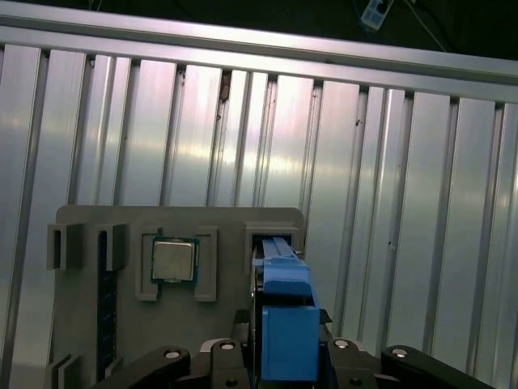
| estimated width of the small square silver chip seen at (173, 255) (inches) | 1.3 |
